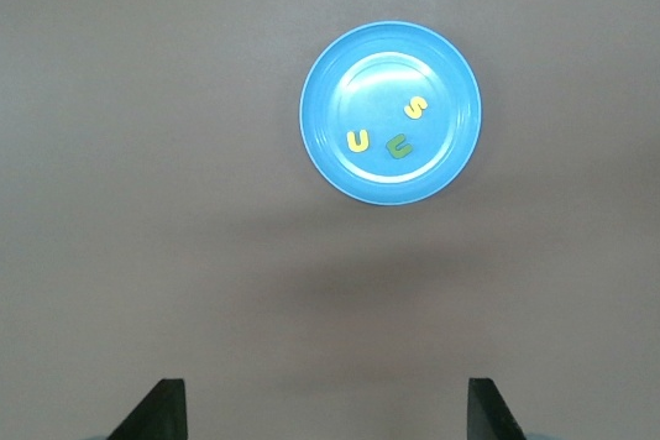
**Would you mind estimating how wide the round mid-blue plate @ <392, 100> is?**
About 0.196 m across.

